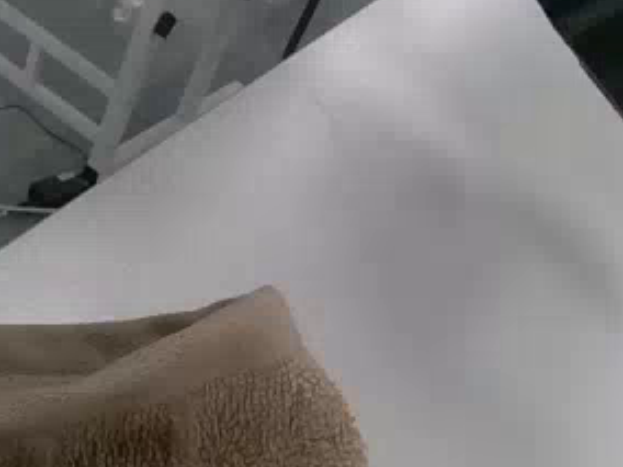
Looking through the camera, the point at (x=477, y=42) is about 52 cm away.
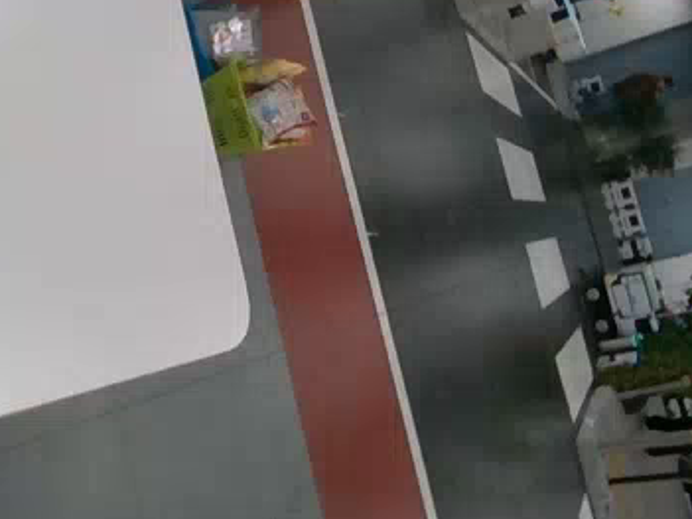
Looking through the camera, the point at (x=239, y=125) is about 205 cm away.
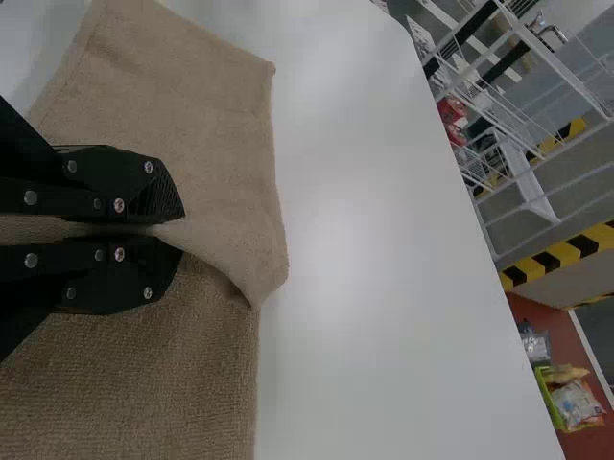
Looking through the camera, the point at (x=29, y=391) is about 18 cm away.
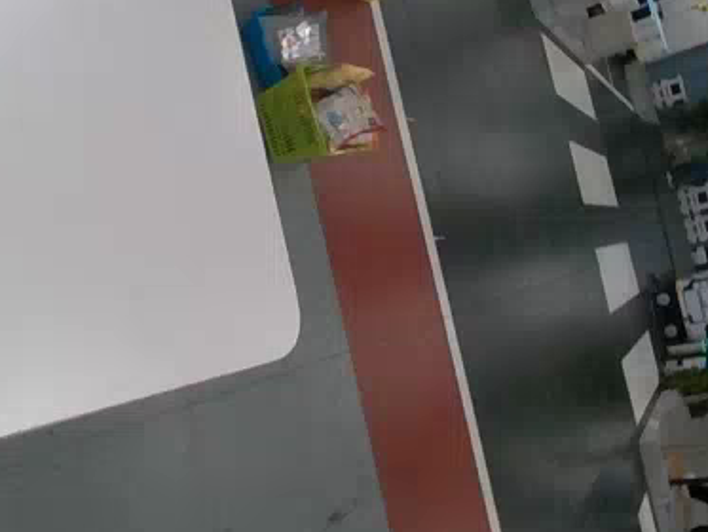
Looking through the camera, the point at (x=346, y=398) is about 230 cm away.
